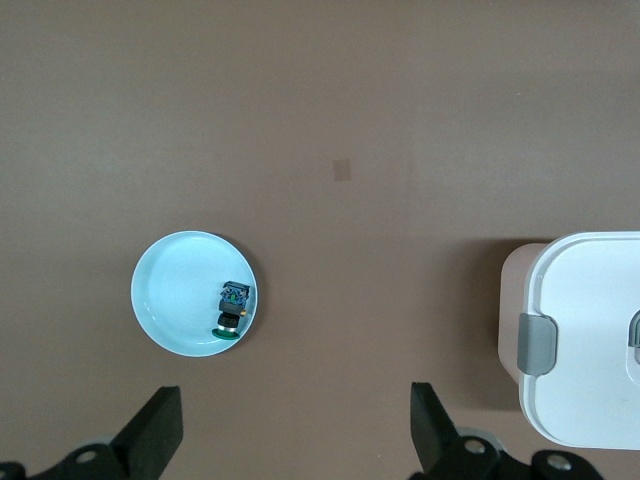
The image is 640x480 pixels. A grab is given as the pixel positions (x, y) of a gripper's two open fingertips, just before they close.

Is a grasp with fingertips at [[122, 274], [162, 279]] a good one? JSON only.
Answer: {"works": true}

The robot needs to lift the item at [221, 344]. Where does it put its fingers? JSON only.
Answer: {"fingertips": [[213, 319], [234, 351]]}

